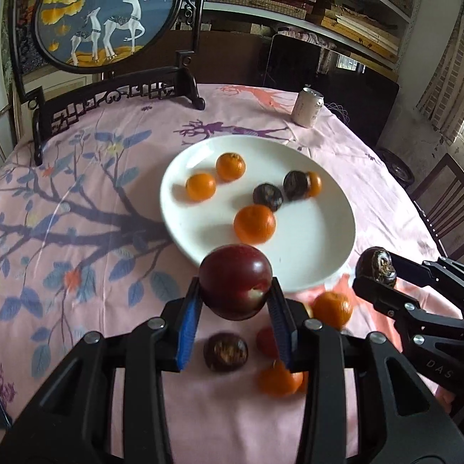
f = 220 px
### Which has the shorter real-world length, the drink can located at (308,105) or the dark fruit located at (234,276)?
The dark fruit

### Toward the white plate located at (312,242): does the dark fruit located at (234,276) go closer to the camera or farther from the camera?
Farther

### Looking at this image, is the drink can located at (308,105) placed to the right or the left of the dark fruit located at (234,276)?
Right

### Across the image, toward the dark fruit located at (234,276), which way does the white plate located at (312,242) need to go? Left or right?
Left

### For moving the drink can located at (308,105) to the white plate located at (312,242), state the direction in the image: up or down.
Down

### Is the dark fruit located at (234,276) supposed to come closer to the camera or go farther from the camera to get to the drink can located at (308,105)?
Farther

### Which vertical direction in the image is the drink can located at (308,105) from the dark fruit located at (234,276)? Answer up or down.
Up

